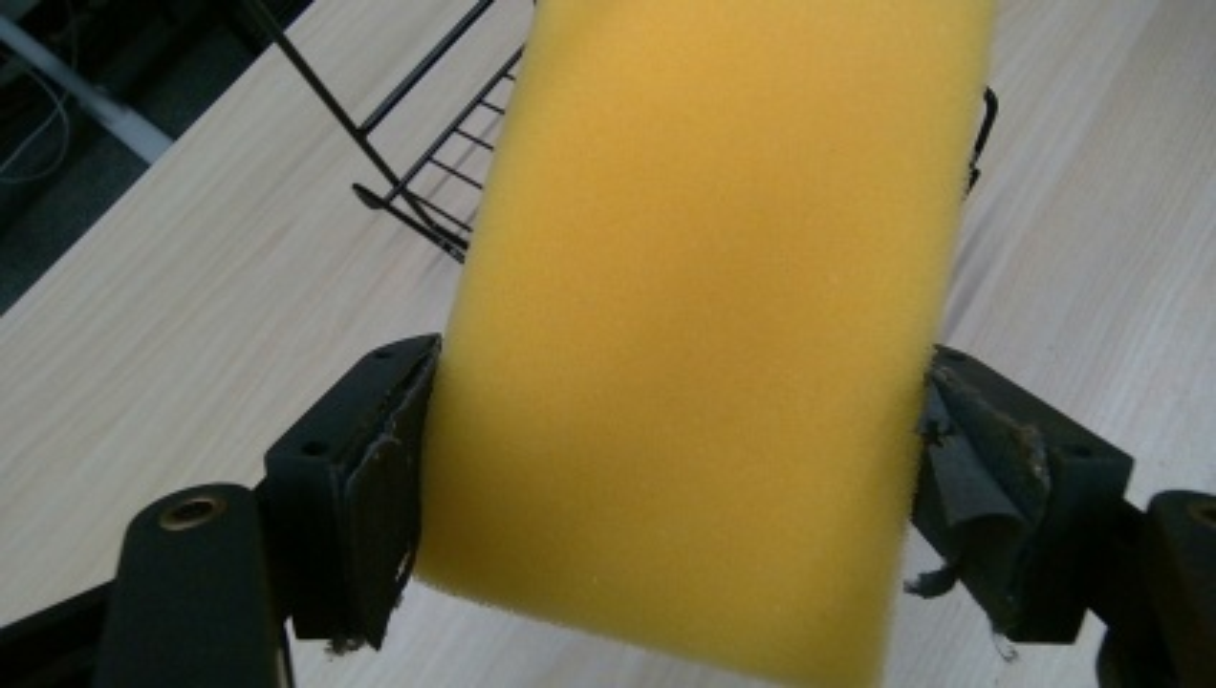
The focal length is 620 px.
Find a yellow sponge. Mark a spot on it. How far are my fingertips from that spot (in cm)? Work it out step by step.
Where the fingertips would meet: pixel (661, 385), depth ≈ 11.4 cm
Yellow sponge: pixel (669, 468), depth ≈ 8.2 cm
Ahead = object depth − fingertip depth = 8.2 − 11.4 = -3.2 cm
Right of the fingertips ≈ -0.2 cm
Down from the fingertips ≈ 0.9 cm
Straight-line distance = √(ahead² + right² + down²) = √((-3.2)² + (-0.2)² + 0.9²) = 3.3 cm
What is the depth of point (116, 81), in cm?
144.9
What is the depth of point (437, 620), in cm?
23.0
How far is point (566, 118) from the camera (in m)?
0.087
